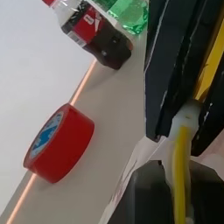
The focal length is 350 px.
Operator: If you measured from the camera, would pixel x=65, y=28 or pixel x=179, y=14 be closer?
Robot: The nearer one is pixel x=179, y=14.
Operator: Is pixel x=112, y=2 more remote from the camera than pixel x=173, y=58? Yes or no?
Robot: Yes.
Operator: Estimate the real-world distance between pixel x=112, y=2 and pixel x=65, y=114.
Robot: The distance is about 8 in.
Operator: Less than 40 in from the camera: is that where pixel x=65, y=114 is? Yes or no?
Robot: Yes.
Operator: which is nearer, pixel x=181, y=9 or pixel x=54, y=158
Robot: The closer one is pixel x=181, y=9.
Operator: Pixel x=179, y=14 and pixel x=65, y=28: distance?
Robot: Best guess: 19 in.
